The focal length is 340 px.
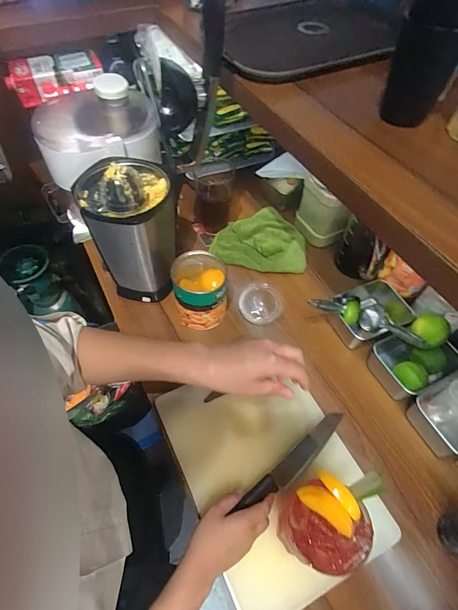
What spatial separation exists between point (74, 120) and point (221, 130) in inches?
12.19

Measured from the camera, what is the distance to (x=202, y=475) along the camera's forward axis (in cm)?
51.7

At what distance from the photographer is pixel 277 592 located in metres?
0.427

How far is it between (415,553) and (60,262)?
118.1cm

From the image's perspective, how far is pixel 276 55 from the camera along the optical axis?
2.153 feet

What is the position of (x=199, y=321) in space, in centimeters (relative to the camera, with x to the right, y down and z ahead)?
(-5.8, 3.4, 64.2)

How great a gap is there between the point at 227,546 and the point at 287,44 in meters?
0.815

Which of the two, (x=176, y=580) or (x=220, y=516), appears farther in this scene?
(x=220, y=516)

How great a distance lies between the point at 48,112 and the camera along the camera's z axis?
0.676 m

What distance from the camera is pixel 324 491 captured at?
347mm

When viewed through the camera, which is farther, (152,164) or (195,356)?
(152,164)

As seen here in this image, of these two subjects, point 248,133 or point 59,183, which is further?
point 248,133

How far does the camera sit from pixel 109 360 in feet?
1.279

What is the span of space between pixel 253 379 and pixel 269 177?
1.927 ft

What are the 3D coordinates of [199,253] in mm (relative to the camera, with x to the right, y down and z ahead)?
(-56, -91, 631)

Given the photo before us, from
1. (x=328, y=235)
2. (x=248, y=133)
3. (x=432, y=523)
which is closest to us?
(x=432, y=523)

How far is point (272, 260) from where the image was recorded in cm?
74.3

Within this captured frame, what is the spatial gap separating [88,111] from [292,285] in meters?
0.524

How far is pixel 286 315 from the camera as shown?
0.710m

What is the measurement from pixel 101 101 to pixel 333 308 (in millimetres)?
572

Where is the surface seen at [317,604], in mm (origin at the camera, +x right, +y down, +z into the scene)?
(119, 407, 435)

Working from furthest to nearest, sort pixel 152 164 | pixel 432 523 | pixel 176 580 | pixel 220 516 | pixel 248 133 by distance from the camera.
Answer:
pixel 248 133 → pixel 152 164 → pixel 432 523 → pixel 220 516 → pixel 176 580

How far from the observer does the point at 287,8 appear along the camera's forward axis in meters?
0.702
